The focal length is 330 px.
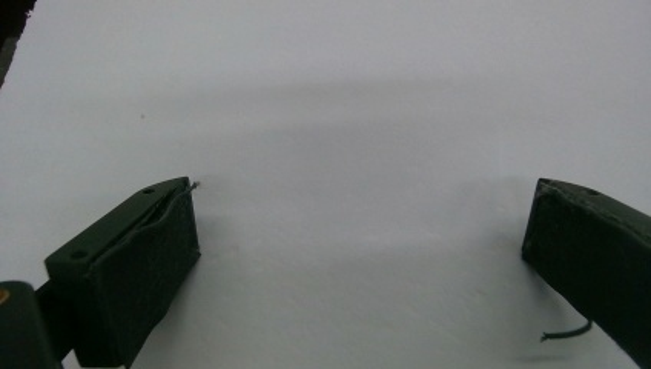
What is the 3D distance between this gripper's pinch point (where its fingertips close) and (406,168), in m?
0.022

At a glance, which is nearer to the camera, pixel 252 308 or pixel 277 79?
pixel 252 308

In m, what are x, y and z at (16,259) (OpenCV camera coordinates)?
(-0.095, 0.023, 0.102)

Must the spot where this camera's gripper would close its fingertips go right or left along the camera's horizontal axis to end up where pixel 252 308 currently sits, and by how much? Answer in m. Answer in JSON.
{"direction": "left", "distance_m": 0.031}

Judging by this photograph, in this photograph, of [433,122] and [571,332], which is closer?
[571,332]

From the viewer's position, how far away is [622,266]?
73 mm

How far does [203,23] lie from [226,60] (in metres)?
0.026

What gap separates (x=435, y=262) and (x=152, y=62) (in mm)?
133

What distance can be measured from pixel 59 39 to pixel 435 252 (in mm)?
176

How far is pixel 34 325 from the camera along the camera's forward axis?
2.05 inches

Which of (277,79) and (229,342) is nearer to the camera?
(229,342)

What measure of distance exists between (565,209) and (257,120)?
101mm

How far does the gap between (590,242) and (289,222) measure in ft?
0.264

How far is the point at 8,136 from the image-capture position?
122 millimetres

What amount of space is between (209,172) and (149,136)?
0.030m

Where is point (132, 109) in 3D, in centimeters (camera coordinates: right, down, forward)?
(-7.4, -2.9, 12.7)

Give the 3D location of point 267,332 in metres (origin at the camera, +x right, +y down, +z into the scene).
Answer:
(-0.016, 0.042, 0.094)

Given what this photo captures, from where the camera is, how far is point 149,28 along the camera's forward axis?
0.479ft

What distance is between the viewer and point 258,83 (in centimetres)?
13.1

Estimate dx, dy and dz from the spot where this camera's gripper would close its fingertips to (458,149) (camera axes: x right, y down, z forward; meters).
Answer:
(0.036, -0.020, 0.002)

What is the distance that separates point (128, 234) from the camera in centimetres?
7.3

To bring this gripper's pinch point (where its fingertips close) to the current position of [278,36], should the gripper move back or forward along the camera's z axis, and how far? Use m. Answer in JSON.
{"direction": "forward", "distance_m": 0.030}

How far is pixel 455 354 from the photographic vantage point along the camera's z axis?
0.293ft

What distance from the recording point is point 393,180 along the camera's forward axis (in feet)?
0.366

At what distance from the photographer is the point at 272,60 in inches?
5.39
